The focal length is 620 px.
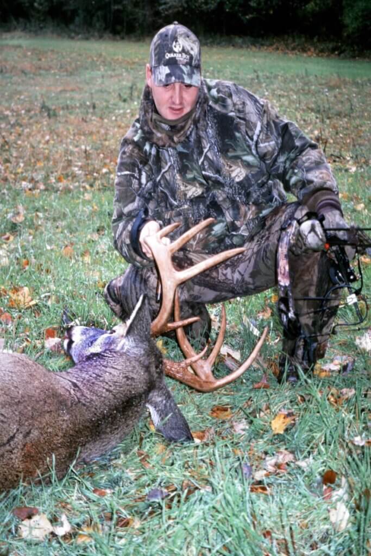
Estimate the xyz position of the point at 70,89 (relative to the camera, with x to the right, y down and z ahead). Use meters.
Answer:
(-2.14, -3.52, 11.49)

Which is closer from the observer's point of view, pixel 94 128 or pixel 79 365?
pixel 79 365

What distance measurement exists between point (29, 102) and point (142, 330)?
883 centimetres

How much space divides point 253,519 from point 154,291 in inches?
66.6

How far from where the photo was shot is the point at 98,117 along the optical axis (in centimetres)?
1041

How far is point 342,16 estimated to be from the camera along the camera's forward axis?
6.67 meters

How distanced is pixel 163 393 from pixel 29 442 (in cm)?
70

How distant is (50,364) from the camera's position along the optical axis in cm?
353

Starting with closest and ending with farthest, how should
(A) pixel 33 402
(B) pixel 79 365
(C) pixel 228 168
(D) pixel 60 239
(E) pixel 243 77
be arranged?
(A) pixel 33 402 < (B) pixel 79 365 < (C) pixel 228 168 < (D) pixel 60 239 < (E) pixel 243 77

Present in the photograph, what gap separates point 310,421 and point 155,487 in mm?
810

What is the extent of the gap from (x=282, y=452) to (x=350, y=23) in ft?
17.1

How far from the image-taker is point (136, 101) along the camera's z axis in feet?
36.4

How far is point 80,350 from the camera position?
11.0 feet

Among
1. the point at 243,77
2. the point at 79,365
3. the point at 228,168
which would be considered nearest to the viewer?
the point at 79,365

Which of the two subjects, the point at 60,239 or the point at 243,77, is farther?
the point at 243,77

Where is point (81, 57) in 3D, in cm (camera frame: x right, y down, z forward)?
(-185, -394, 1099)

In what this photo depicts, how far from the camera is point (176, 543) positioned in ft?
7.41

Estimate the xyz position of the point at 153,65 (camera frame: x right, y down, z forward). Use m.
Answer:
(-0.18, -1.21, 3.52)

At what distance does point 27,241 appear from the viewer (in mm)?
5461

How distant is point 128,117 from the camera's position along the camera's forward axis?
10.3m

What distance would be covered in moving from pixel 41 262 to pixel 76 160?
13.4 ft

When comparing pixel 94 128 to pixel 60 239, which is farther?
pixel 94 128

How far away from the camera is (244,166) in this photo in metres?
3.68
